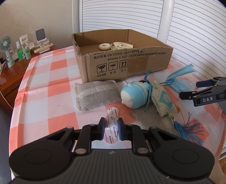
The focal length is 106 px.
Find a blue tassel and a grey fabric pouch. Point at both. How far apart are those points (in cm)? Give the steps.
Blue tassel: at (186, 129), depth ~ 15.3 cm
Grey fabric pouch: at (96, 93), depth ~ 18.6 cm
Difference in the image plane ~ 17.9 cm
Depth difference = 18.6 - 15.3 = 3.3 cm
Distance = sqrt(difference in the image plane**2 + depth difference**2) = sqrt(17.9**2 + 3.3**2) = 18.2 cm
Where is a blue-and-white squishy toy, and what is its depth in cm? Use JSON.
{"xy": [134, 96], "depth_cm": 16.3}
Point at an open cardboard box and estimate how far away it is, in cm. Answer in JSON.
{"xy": [124, 59], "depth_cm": 20.5}
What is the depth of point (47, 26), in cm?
61.2
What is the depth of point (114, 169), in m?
0.04
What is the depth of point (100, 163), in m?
0.05
